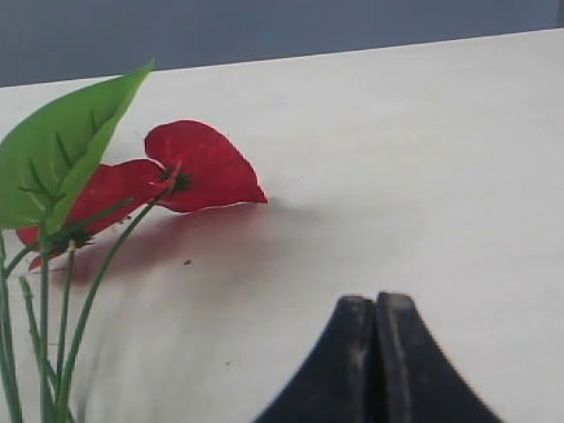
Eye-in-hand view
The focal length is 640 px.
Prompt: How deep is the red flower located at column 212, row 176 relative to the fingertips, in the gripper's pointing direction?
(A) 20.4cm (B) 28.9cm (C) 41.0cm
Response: B

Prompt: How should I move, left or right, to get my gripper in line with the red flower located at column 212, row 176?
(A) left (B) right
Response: A

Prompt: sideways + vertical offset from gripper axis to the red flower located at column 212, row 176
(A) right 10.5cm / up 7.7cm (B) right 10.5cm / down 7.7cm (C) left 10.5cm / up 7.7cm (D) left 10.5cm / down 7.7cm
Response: D

